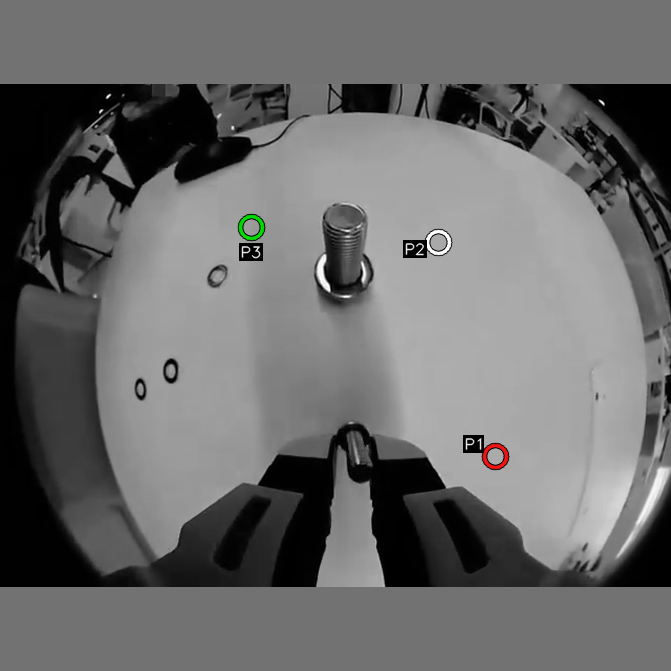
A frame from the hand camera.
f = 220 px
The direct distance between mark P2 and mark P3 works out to 15 centimetres.
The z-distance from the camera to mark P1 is 12 centimetres.
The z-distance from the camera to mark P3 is 16 centimetres.
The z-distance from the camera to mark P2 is 15 centimetres.
